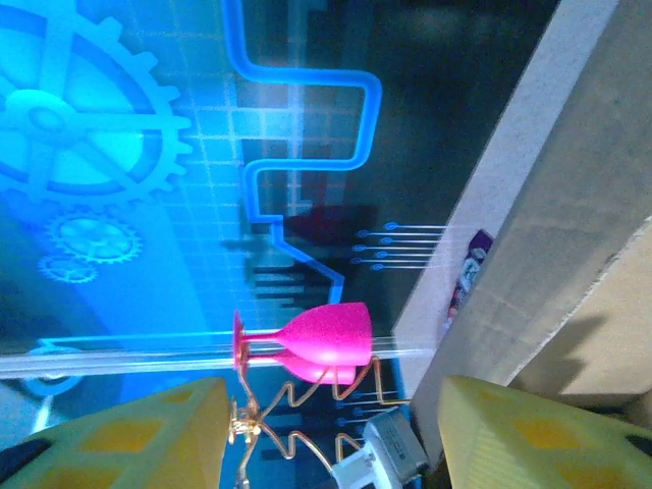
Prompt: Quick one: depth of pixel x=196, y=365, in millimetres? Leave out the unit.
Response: 874

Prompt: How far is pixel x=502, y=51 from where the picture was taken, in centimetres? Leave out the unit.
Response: 38.1

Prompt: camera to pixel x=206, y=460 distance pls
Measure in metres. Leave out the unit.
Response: 0.079

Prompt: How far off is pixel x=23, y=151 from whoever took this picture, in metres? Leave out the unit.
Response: 0.439

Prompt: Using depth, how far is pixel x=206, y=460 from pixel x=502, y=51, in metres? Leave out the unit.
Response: 0.427

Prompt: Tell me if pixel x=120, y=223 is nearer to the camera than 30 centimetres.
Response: no

